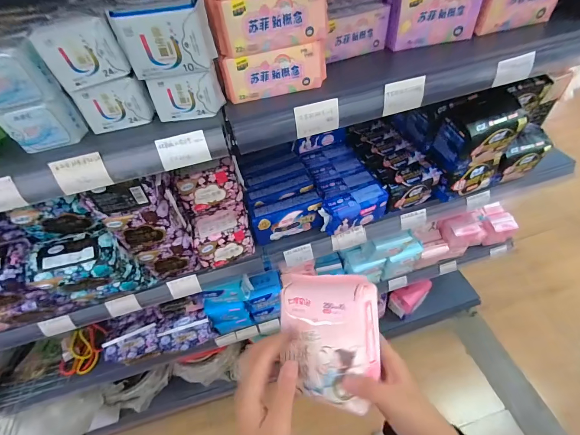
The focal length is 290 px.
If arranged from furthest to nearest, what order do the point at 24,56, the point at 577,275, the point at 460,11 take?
the point at 577,275
the point at 460,11
the point at 24,56

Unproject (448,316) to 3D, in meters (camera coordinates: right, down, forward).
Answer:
(0.774, 0.487, 1.415)

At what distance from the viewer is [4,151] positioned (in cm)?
44.4

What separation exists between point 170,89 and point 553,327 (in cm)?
179.4

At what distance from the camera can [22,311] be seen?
57.2 cm

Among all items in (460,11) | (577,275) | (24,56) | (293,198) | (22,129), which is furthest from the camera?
(577,275)

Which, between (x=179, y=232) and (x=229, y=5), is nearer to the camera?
(x=229, y=5)

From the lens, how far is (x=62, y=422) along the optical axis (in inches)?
36.53

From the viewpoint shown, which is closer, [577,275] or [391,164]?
[391,164]

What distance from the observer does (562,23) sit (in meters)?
0.58

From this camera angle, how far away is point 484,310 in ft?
5.08

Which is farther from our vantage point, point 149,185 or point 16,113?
point 149,185

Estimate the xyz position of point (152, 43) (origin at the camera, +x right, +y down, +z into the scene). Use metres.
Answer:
(-0.168, -0.213, 0.354)

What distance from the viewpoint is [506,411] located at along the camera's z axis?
1208 mm

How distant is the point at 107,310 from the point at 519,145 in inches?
41.23

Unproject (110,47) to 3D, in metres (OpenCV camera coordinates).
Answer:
(-0.231, -0.220, 0.373)

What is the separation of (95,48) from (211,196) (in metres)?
0.33

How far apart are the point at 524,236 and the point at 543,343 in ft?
1.71

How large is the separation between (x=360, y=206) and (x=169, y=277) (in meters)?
0.47

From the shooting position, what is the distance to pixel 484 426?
47.39 inches

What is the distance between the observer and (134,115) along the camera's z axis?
0.44m

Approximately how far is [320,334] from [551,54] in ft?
2.46

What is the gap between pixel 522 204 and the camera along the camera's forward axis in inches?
56.93
